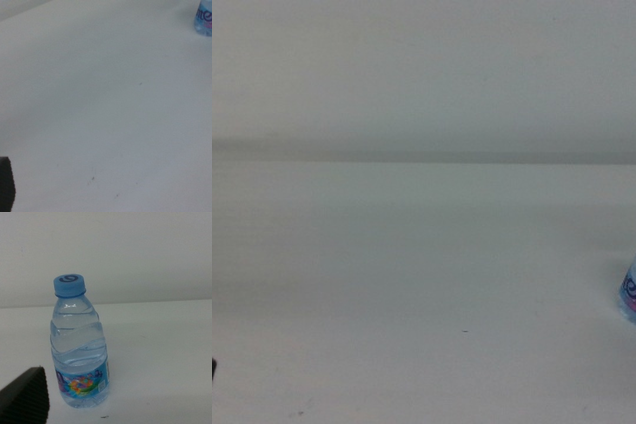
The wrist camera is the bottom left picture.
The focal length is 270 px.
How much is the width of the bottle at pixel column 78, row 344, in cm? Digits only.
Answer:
5.9
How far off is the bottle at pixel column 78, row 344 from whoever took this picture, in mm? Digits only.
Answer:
289
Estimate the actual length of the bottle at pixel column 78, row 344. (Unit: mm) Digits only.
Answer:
160
